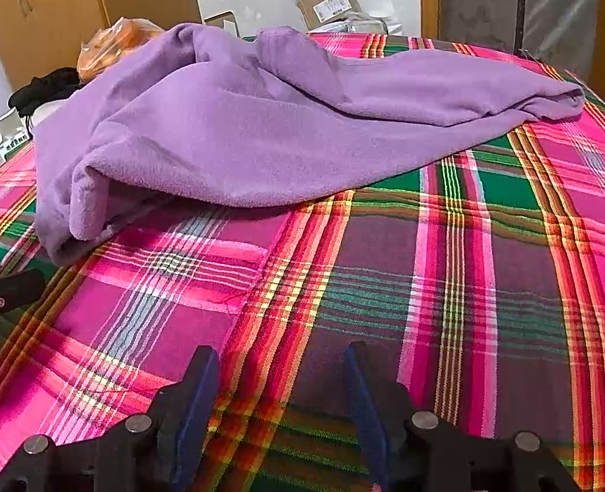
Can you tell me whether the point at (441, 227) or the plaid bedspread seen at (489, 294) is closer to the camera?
The plaid bedspread seen at (489, 294).

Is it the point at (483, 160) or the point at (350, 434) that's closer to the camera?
The point at (350, 434).

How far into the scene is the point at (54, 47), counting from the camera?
97.3 centimetres.

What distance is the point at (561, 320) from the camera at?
12.9 centimetres.

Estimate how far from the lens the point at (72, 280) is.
17.3 centimetres.

